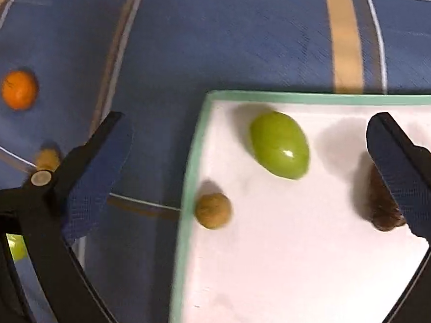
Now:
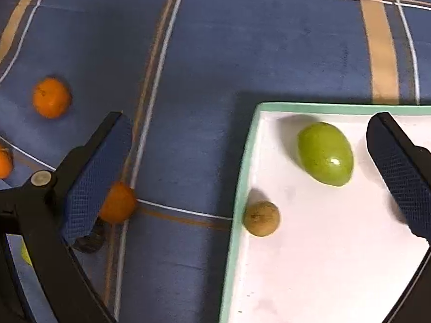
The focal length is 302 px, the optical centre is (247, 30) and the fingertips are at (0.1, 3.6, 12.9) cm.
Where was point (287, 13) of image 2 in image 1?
[248, 2]
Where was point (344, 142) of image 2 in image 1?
[299, 133]
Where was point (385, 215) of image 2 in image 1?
[347, 210]
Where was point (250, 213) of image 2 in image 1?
[201, 205]
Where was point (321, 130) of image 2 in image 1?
[273, 119]
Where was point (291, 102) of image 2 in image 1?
[244, 90]
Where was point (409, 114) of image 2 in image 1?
[375, 104]
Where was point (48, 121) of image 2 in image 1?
[16, 112]
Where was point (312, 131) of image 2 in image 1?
[263, 120]
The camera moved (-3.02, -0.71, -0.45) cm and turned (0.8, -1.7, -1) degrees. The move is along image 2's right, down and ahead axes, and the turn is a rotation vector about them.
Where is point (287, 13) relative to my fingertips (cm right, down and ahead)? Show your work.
Same point in image 1: (248, 2)
Lens distortion: small
Corrected for the turn = (248, 2) rotated by (-0.8, 1.7, 1) degrees = (257, 6)
Parallax in x = 257 - 287 = -30 px
Pixels from centre = 257 - 247 = 10 px
Depth = (focal length * move right - pixels from centre * move ahead) / parallax = (302 * (-3.02) - 10 * (-0.45)) / (-30) = (-912.04 - (-4.5)) / (-30) = -907.54 / (-30) = 30.3 cm
Right of the camera = (x - centre x) * depth / focal length = (287 - 247) * 30.3 / 302 = 4.0 cm
Down from the camera = (y - centre y) * depth / focal length = (13 - 30) * 30.3 / 302 = -1.7 cm
From the fingertips = (right, down, depth) - fingertips = (4.0, -1.7, 30.3) - (0.1, 3.6, 12.9) = (3.9, -5.3, 17.4) cm
Would the fingertips close on that exact spot? no
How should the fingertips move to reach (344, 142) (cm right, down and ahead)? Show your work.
Same point in image 1: (299, 133)
Lens distortion: too large to triangulate
Estimated depth ~ 19.5 cm
Right of the camera ~ 6.9 cm
Down from the camera ~ 8.0 cm
From the fingertips = (right, down, depth) - fingertips = (6.9, 8.0, 19.5) - (0.1, 3.6, 12.9) = (6.8, 4.4, 6.6) cm
Would the fingertips close on that exact spot? no
